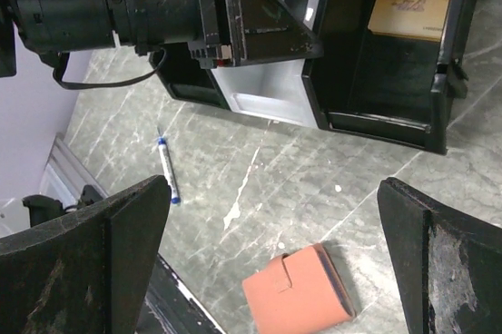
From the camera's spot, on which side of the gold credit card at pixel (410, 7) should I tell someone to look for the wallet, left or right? left
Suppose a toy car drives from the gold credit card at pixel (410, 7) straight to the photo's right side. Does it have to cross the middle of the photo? no
